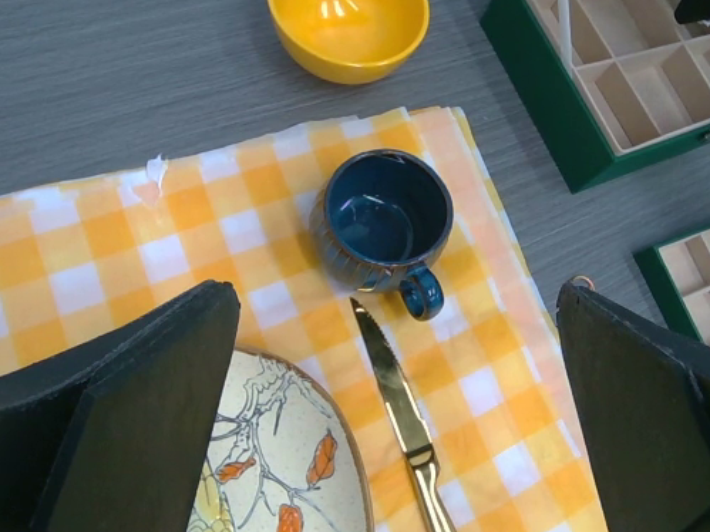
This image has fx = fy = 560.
Can I get the width of the blue cup (centimetres)? Answer in JSON.
Answer:
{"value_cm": 7.6}
Give the depth of the blue cup relative to the camera. [centimetres] Answer in JSON.
Answer:
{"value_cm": 38.3}
